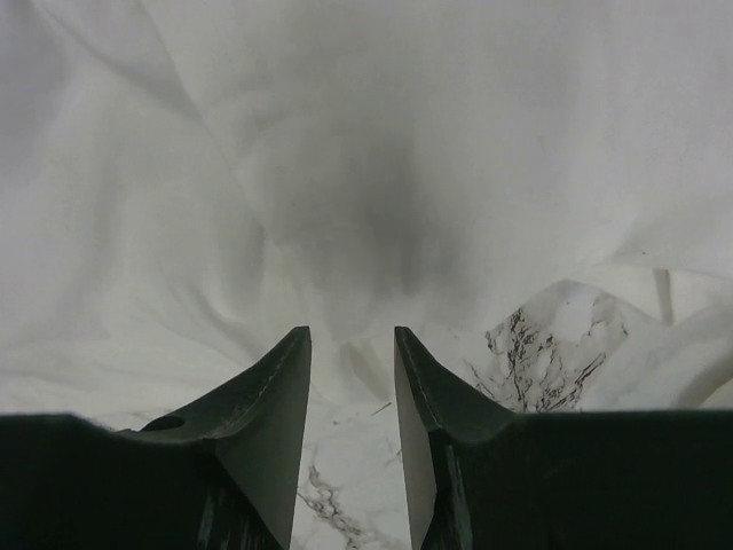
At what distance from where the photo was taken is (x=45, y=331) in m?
0.185

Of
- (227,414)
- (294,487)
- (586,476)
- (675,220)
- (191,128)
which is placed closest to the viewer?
(586,476)

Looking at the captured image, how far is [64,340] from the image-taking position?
0.189m

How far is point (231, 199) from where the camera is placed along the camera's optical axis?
6.08 inches

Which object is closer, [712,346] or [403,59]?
[403,59]

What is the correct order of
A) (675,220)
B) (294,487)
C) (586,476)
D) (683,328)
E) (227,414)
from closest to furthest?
(586,476), (227,414), (294,487), (675,220), (683,328)

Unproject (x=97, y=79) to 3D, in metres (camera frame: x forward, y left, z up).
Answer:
(0.131, 0.080, 0.058)

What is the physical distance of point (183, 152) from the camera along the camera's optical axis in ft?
0.475

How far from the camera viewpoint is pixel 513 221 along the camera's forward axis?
16.3cm

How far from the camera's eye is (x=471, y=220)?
162 mm

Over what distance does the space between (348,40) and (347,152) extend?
1.32 inches

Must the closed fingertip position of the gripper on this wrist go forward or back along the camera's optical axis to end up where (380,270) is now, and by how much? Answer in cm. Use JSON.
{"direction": "forward", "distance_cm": 2.4}

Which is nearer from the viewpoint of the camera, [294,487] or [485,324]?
[294,487]

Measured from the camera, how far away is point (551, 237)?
168 mm

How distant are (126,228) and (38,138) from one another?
0.037 meters

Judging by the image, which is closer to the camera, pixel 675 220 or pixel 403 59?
pixel 403 59

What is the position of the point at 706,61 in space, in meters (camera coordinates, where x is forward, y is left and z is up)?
(0.134, -0.102, 0.065)

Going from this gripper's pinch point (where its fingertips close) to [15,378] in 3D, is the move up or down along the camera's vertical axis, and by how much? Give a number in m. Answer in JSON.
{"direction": "down", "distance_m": 0.026}

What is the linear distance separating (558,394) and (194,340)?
172 mm

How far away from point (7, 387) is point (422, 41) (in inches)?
9.00

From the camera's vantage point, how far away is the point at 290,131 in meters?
0.141

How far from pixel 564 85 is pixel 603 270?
0.077m

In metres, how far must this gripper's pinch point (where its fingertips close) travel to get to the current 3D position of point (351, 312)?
0.036

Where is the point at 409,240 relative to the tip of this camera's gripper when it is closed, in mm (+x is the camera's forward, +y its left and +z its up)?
(17, -21, 33)

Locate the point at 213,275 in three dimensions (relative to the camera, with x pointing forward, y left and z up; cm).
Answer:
(17.2, 6.0, 0.1)

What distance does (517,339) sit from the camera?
197mm

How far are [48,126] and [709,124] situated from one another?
0.211m
